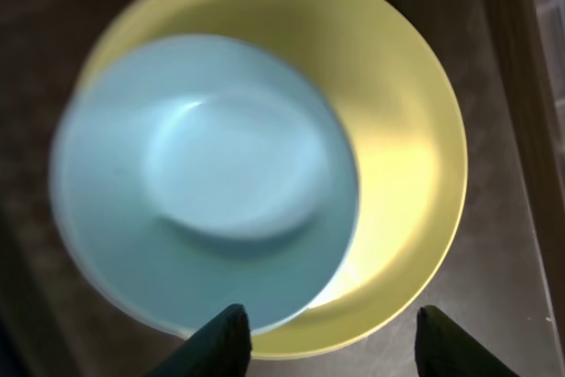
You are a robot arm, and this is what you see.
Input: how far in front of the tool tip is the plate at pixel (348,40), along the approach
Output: 0.115 m
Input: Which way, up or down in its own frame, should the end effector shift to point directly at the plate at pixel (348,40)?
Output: up
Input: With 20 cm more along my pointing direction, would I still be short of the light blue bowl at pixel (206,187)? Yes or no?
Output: no
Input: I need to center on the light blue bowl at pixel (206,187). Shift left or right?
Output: left
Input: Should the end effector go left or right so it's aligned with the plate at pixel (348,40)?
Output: right
